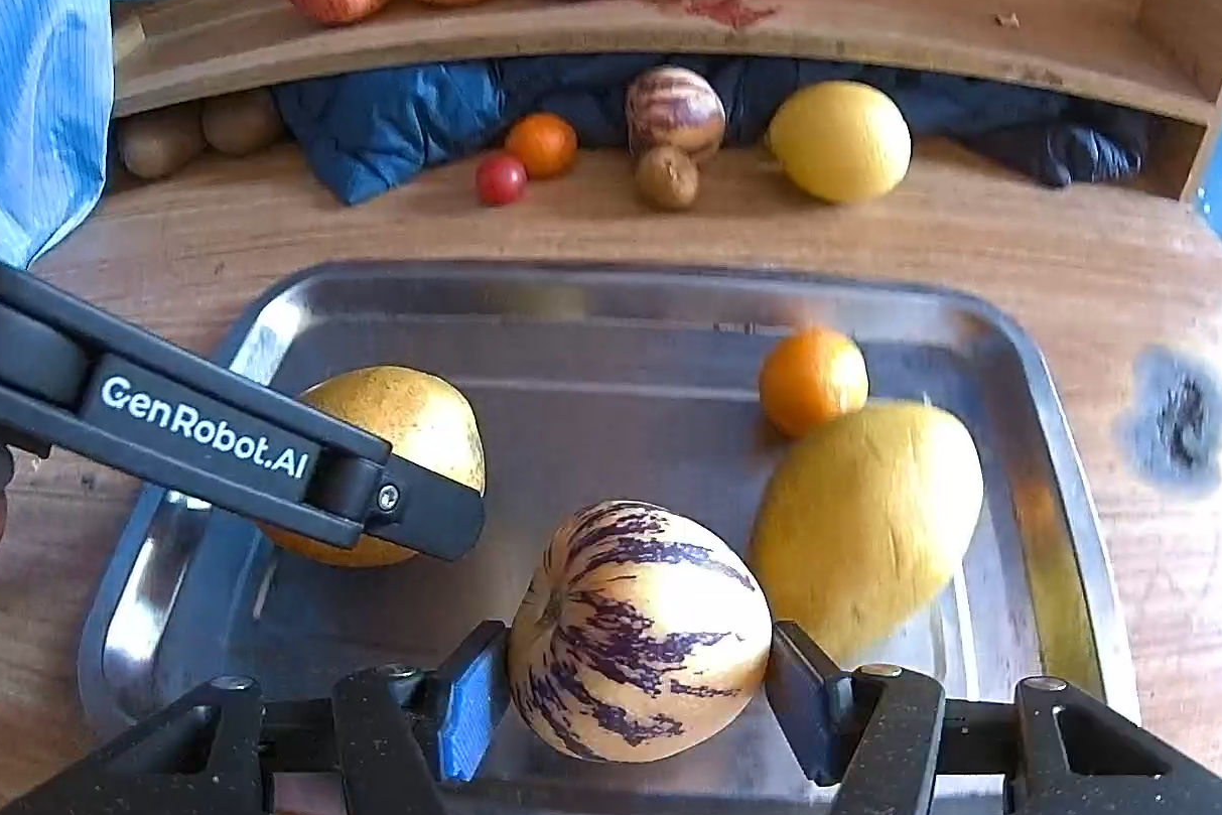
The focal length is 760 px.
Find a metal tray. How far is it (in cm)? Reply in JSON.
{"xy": [605, 383], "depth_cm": 25.4}
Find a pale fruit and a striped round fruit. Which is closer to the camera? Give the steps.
Pale fruit: at (868, 510), depth ≈ 16.5 cm
Striped round fruit: at (639, 646), depth ≈ 11.6 cm
Compare the depths: 11.6 < 16.5
Closer: striped round fruit
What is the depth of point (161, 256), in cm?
32.0
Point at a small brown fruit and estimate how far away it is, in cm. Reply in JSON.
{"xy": [667, 178], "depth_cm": 30.5}
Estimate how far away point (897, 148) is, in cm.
29.0
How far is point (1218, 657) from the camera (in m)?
0.180
